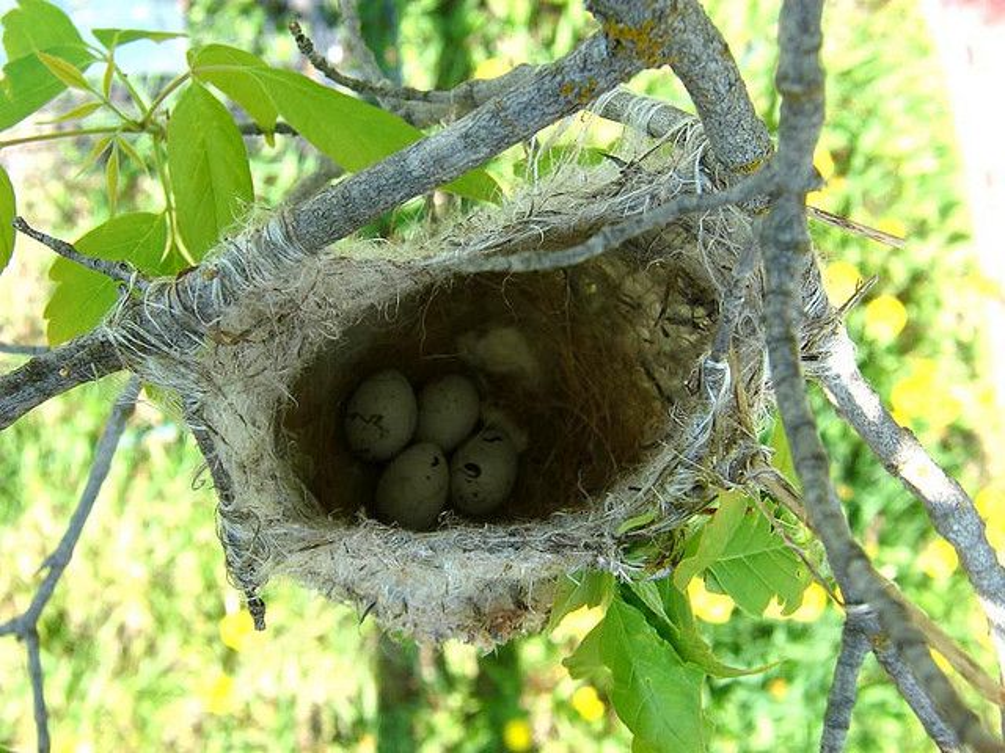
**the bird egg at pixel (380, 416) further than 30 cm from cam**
yes

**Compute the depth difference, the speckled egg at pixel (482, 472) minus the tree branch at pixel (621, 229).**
16.0 cm behind.

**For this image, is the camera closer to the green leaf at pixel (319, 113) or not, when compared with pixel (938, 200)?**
yes

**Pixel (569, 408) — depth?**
It's roughly 37.6 cm from the lens.

